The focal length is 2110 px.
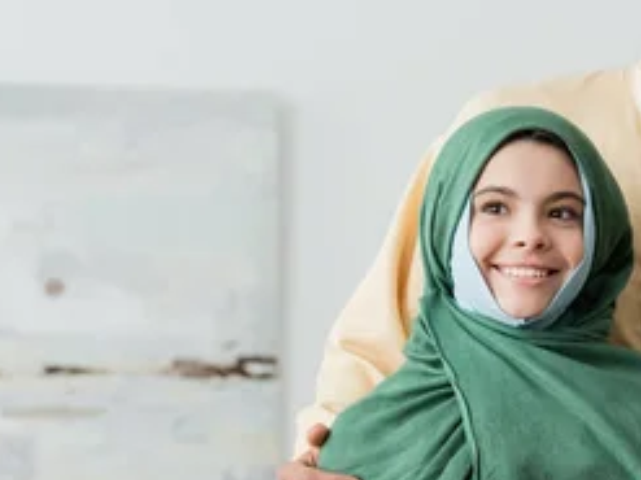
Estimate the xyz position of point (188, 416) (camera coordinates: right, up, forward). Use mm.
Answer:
(-268, -357, 4262)

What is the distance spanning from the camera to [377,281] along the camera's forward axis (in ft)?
7.00

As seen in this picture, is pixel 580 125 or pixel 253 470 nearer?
pixel 580 125

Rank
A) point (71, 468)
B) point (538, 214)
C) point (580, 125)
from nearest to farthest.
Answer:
point (538, 214) → point (580, 125) → point (71, 468)

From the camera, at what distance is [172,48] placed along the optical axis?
170 inches

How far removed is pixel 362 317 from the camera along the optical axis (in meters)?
2.13

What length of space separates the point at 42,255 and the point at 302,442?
7.55 feet

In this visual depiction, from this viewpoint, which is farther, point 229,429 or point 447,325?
point 229,429

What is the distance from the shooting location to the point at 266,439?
14.0ft

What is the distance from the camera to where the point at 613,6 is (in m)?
4.43

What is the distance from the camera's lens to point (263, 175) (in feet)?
14.2

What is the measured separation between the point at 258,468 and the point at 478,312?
8.06 feet

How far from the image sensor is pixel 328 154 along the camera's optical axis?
4.36 m

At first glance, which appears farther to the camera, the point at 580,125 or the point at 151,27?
the point at 151,27

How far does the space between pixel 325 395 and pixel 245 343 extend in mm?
2193

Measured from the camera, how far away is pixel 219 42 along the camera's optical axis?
4326 millimetres

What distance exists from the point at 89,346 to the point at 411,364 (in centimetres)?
240

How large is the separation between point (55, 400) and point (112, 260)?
31 cm

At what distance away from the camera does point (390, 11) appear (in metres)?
4.39

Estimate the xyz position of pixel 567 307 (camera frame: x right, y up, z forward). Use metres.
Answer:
(0.22, -0.06, 1.86)

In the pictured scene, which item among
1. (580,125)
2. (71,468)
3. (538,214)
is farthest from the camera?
(71,468)

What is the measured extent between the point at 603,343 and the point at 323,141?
2508mm

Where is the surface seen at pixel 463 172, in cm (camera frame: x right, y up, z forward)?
(13, 6, 188)
